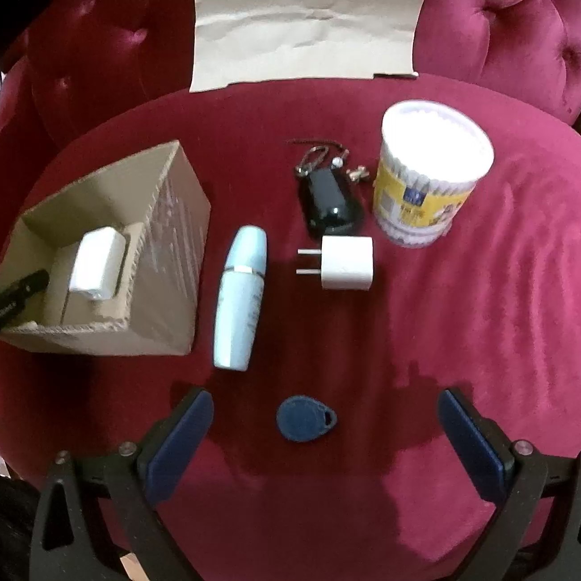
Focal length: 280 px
### The cotton swab tub at (431, 175) or the black car key at (330, 204), farther from camera?
A) the cotton swab tub
B) the black car key
B

### How do the red seat cushion at (533, 290) and the light blue bottle at (242, 297) compare, which is closer to the camera?
A) the light blue bottle
B) the red seat cushion
A

### is the blue key fob at (306, 419) thinner than 2cm across
A) No
B) Yes
A

